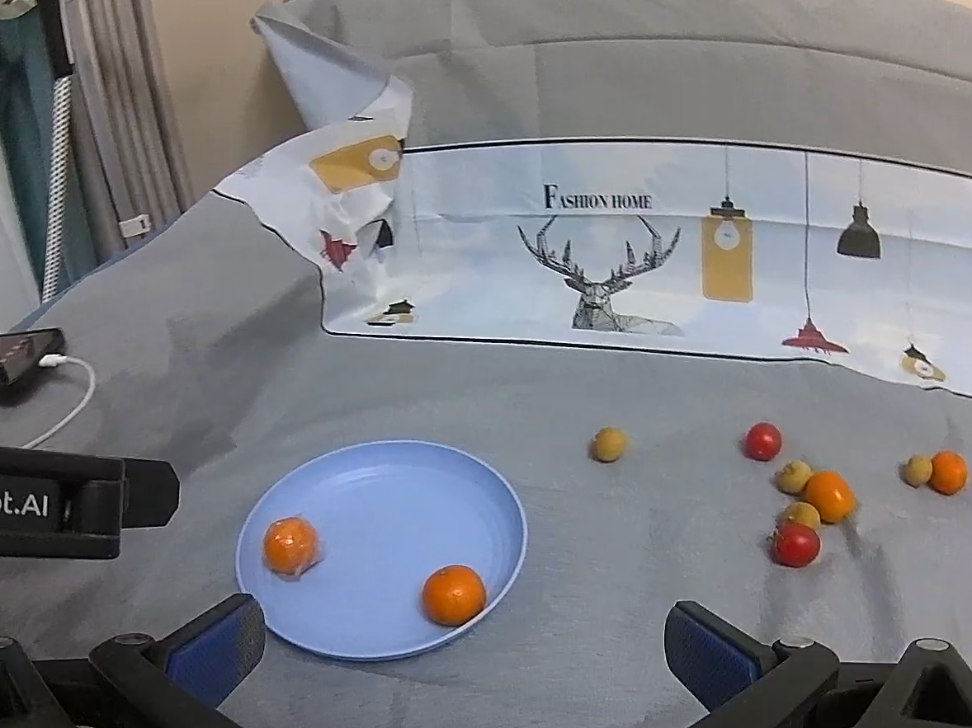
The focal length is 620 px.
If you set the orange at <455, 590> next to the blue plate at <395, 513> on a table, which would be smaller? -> orange
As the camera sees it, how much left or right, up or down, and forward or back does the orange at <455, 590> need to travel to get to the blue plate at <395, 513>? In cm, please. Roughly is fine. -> left: 5 / up: 4 / forward: 9
